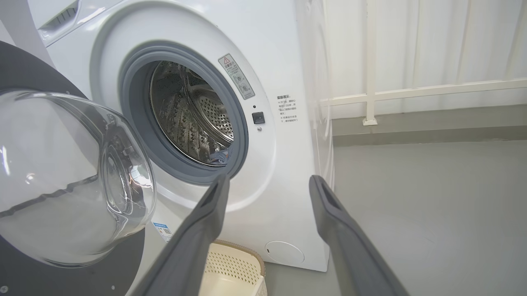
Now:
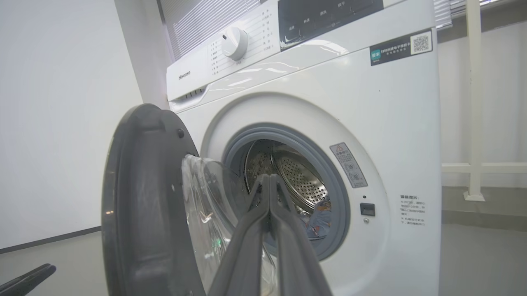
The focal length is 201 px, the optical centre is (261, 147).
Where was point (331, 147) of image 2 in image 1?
[219, 60]
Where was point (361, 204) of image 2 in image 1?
[253, 114]
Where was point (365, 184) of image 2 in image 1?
[253, 94]
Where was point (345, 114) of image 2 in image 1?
[222, 19]
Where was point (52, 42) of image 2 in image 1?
out of view
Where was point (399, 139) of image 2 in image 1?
[269, 40]
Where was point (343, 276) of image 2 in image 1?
[250, 185]
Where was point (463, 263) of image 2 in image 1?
[358, 172]
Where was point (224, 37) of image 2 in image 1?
out of view
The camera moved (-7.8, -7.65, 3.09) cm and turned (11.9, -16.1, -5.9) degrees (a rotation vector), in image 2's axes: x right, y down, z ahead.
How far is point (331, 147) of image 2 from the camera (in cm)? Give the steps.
Same point in image 1: (219, 60)
Lens distortion: small
With the camera's turn undone = (219, 60) rotated by (-11.9, 16.1, 5.9) degrees = (283, 106)
Disparity in x = 283 - 331 = -48 px
Pixels from centre = 283 - 261 = 22 px
Depth = (focal length × move right - pixels from centre × move ahead) / disparity = (201 × (-7.8) - 22 × 3.09) / (-48) = (-1567.8 - 67.98) / (-48) = -1635.78 / (-48) = 34.1 cm
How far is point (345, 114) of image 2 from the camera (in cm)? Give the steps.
Same point in image 1: (222, 19)
Lens distortion: small
With the camera's turn undone = (222, 19) rotated by (-11.9, 16.1, 5.9) degrees = (290, 72)
Disparity in x = 290 - 345 = -55 px
Pixels from centre = 290 - 261 = 29 px
Depth = (focal length × move right - pixels from centre × move ahead) / disparity = (201 × (-7.8) - 29 × 3.09) / (-55) = (-1567.8 - 89.61) / (-55) = -1657.41 / (-55) = 30.1 cm
